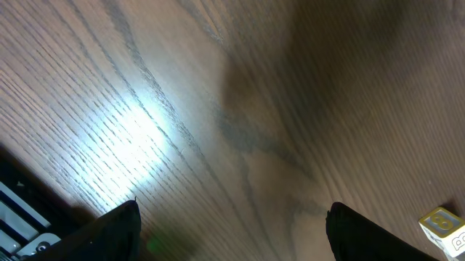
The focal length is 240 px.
to reach the white block at (x=443, y=225) do the jaws go right? Yes.
Project the fingertip-to-white block at (x=443, y=225) vector onto the approach axis: how long is it? Roughly is fine. The white block at (x=443, y=225): 0.10 meters.
Which way, up or down in its own camera frame, should the end effector shift to point directly at the white block at (x=443, y=225)? Needs to go down.
